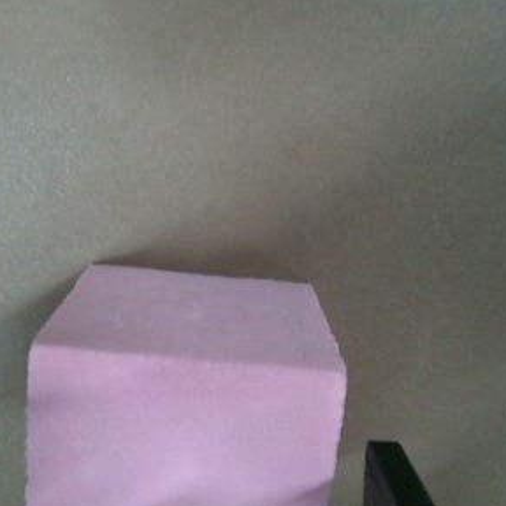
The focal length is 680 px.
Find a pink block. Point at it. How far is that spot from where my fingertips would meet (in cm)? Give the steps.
Where the fingertips would meet: at (170, 486), depth ≈ 16.4 cm
Pink block: at (181, 461), depth ≈ 13.4 cm
Forward = object depth - fingertip depth = 13.4 - 16.4 = -3.0 cm
Right of the fingertips ≈ 0.4 cm
Down from the fingertips ≈ -1.6 cm
Distance = sqrt(forward^2 + right^2 + down^2) = sqrt((-3.0)^2 + 0.4^2 + (-1.6)^2) = 3.4 cm
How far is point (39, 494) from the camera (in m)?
0.136
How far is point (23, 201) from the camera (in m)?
0.185
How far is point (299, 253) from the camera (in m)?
0.189
